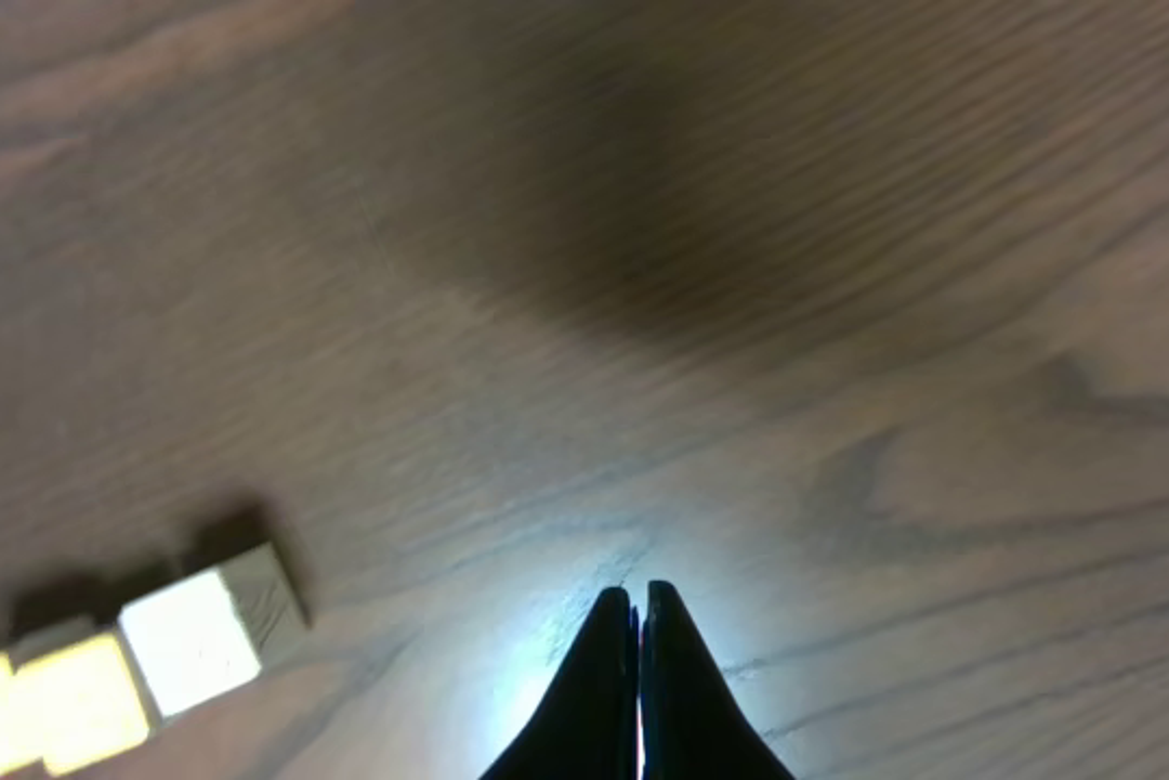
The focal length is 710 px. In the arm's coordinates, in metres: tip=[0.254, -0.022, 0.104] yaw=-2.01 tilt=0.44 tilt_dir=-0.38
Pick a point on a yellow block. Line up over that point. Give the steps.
Yellow block: at (76, 685)
Spot straight below the gripper: (637, 510)
Offset right in the picture ≈ -0.149 m
Offset up in the picture ≈ -0.045 m
Picture right, in the arm's axes = (cos(yaw), sin(yaw)) = (cos(-2.01), sin(-2.01)) = (-0.425, -0.905)
Picture up, in the arm's axes = (-sin(yaw), cos(yaw)) = (0.905, -0.425)
Move = offset right × picture right + offset up × picture up = -0.149 × (-0.425, -0.905) + (-0.045) × (0.905, -0.425) = (0.023, 0.154) m
Target = tip + move = (0.254, -0.022) + (0.023, 0.154) = (0.277, 0.132) m
Length of the move = √(0.023² + 0.154²) = 0.156 m
Lined up already (within 0.02 m)? 0.156 ≥ 0.02, so no
